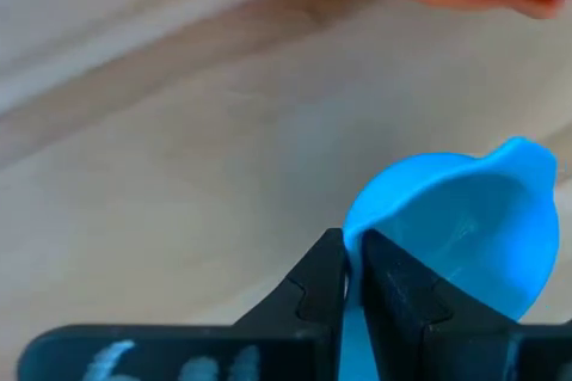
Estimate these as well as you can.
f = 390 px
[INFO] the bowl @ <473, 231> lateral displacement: Right 4.2 cm.
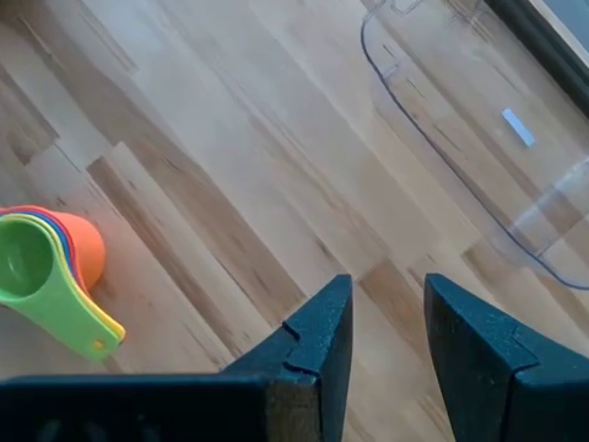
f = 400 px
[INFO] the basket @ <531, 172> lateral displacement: Right 15.9 cm.
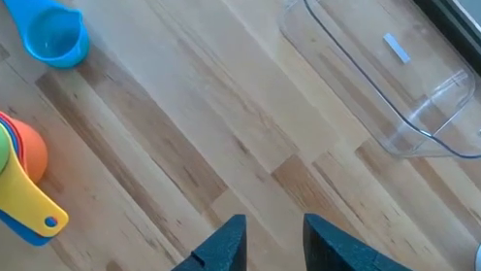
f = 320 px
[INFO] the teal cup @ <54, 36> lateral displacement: Left 22.5 cm.
